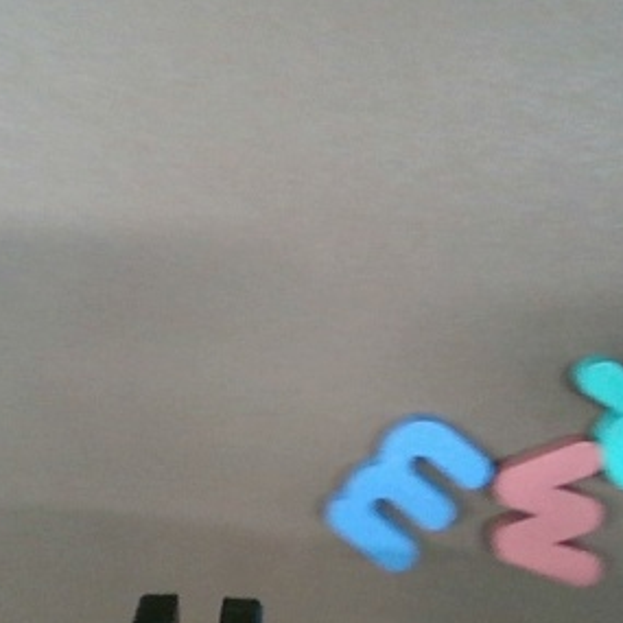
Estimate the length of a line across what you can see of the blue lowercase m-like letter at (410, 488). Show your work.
Physical span: about 3.7 cm
Edge pixels: (358, 549), (458, 433)
Span in pixels = sqrt((458 - 358)^2 + (549 - 433)^2) = 153 px
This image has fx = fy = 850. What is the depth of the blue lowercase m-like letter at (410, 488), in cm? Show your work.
Distance = focal length * physical span / span in pixels = 850 * 3.7 / 153 = 20.6 cm
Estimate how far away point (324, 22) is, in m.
0.194
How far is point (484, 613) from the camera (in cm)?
21.3
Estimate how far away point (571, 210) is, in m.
0.195
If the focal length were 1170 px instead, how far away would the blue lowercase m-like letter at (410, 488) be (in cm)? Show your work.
Distance = focal length * physical span / span in pixels = 1170 * 3.7 / 153 = 28.3 cm
